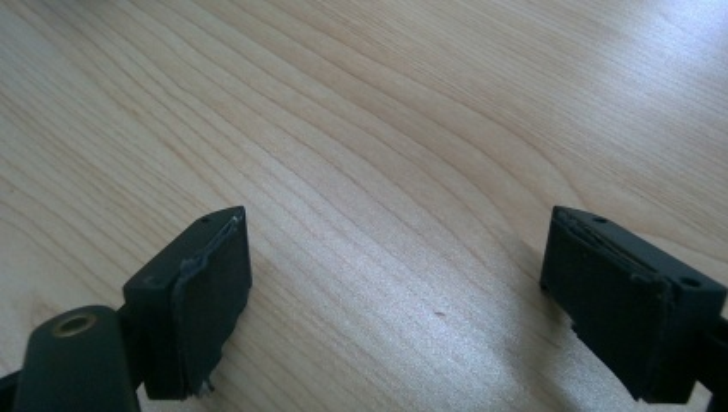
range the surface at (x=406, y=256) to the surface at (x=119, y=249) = 8.3cm.
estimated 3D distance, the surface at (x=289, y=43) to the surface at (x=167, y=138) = 6.1cm.
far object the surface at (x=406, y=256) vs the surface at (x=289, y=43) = The surface at (x=289, y=43).
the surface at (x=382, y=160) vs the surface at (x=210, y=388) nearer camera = The surface at (x=210, y=388).
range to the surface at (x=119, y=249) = 10.8cm.
